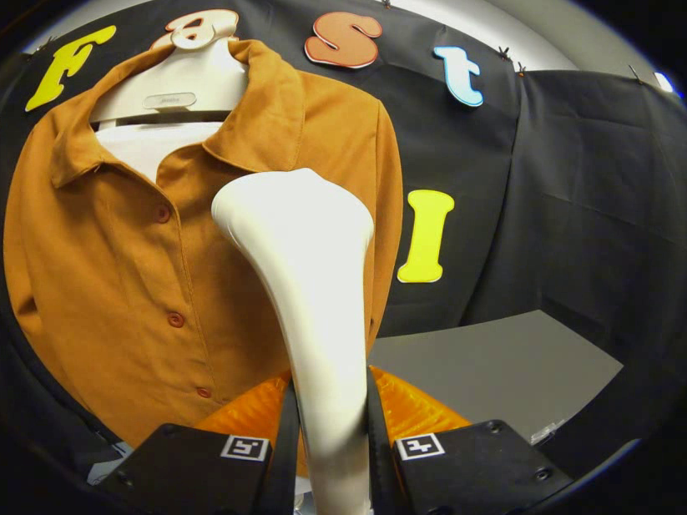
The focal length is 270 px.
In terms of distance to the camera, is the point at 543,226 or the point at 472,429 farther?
the point at 543,226

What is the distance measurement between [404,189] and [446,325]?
648 mm

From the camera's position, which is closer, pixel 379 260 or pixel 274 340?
pixel 274 340

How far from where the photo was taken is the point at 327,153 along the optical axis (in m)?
0.212

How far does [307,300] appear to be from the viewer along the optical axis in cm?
10.8

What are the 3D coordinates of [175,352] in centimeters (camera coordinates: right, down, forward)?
(-15.1, 9.9, 19.9)

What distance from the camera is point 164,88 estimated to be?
0.153 metres

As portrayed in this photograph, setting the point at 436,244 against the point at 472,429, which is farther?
the point at 436,244

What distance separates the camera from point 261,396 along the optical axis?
0.102 metres

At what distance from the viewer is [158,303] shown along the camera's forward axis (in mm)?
186

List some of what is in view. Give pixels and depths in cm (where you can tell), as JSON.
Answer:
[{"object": "orange-brown button shirt", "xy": [128, 261], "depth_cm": 16.9}, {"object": "grey tabletop", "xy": [504, 370], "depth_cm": 34.8}, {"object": "white hanger form", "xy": [186, 82]}, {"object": "white garment steamer", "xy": [302, 279], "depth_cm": 10.8}]

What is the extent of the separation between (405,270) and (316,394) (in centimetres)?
75.3

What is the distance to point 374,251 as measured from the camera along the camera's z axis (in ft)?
0.828

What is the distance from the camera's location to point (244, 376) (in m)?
0.224

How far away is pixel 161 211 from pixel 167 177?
0.030 metres

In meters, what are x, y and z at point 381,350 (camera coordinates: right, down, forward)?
(0.060, 0.168, 0.404)

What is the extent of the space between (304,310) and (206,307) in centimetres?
13.6

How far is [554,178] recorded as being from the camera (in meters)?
0.749
